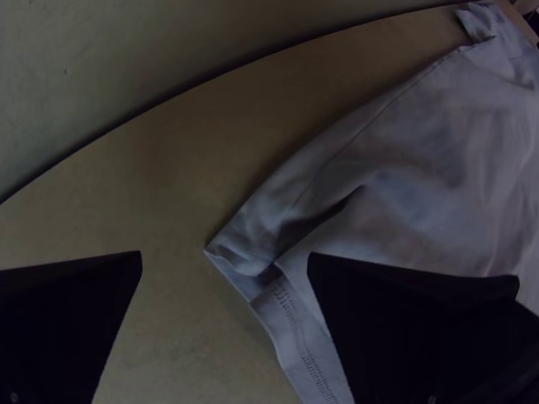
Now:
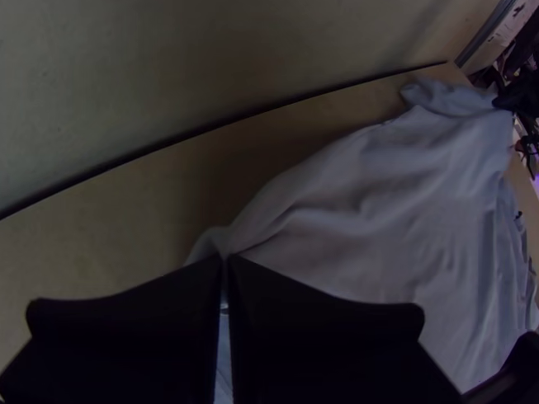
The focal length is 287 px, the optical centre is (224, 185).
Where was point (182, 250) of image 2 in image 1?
[243, 213]
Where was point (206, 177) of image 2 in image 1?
[268, 112]
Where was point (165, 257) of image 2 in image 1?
[219, 225]
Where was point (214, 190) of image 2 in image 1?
[280, 128]
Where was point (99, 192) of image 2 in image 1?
[125, 145]
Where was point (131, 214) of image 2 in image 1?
[169, 169]
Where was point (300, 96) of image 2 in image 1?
[365, 19]
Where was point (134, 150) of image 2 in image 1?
[169, 91]
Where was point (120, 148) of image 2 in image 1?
[150, 90]
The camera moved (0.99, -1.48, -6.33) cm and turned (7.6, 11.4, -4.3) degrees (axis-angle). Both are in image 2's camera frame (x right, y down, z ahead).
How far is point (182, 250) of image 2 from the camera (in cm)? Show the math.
Match in image 1: (243, 213)
Lens distortion: small
Corrected for the turn = (243, 213) rotated by (-7.6, -11.4, 4.3) degrees = (182, 252)
Disparity in y = 252 - 250 = 2 px, too small to triangulate
Estimated depth ≈ 21.5 cm
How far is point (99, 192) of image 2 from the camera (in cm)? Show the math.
Match in image 1: (125, 145)
Lens distortion: too large to triangulate
Estimated depth ≈ 21.9 cm
